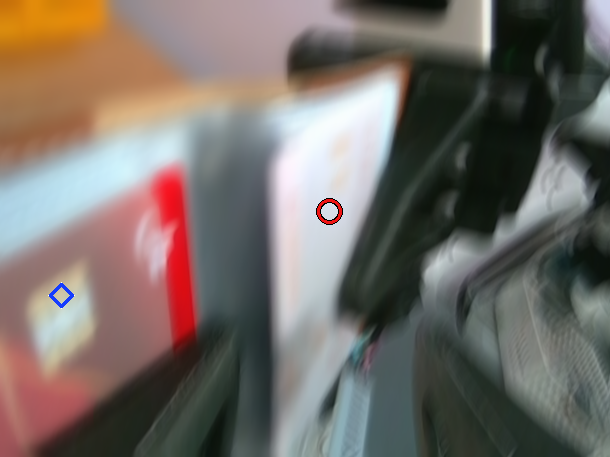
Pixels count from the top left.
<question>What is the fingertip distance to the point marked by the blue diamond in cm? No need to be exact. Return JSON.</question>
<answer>{"estimate_cm": 5}</answer>
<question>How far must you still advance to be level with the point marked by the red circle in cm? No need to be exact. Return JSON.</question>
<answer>{"estimate_cm": 2}</answer>
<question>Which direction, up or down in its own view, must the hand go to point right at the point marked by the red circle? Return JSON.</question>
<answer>{"estimate": "up"}</answer>
